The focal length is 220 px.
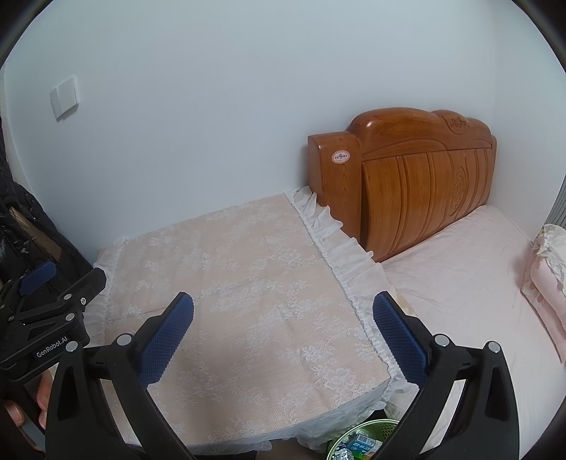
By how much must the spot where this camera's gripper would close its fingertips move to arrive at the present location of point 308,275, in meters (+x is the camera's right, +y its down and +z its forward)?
(0.053, 0.051, 0.321)

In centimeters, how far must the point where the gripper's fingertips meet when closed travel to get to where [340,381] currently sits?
26.2

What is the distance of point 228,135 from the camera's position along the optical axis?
0.52 meters

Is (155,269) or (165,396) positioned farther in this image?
(155,269)

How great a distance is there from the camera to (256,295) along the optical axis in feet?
1.38

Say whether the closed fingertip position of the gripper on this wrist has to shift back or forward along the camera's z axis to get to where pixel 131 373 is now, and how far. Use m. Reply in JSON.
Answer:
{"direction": "back", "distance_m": 0.082}

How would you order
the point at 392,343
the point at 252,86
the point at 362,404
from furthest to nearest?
1. the point at 252,86
2. the point at 362,404
3. the point at 392,343

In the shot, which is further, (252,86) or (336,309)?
(252,86)

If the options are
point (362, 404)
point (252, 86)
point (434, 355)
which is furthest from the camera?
point (252, 86)

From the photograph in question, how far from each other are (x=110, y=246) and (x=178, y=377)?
0.51 m

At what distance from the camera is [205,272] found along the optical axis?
47.3cm

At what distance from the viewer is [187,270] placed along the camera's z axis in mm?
479

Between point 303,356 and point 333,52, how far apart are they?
0.73 metres

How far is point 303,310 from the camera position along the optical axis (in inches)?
15.22

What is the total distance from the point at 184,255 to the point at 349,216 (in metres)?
0.49

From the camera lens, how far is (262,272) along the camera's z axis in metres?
0.47

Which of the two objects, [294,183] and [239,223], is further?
[294,183]

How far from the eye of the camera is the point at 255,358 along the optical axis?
12.68 inches

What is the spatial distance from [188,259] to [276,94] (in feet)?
1.58

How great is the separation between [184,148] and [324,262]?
451 mm

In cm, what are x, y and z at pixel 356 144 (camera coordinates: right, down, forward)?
(20.7, -25.0, 55.5)

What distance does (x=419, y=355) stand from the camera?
0.06m

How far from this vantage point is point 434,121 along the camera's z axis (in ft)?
1.98

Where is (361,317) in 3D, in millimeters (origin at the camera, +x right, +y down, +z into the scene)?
(142, 153, 356)

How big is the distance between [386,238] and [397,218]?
0.08 meters

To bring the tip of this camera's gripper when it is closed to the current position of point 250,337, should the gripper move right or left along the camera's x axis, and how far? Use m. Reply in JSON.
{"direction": "left", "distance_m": 0.058}

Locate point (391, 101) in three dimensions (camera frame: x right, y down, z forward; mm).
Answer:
(377, -457, 590)
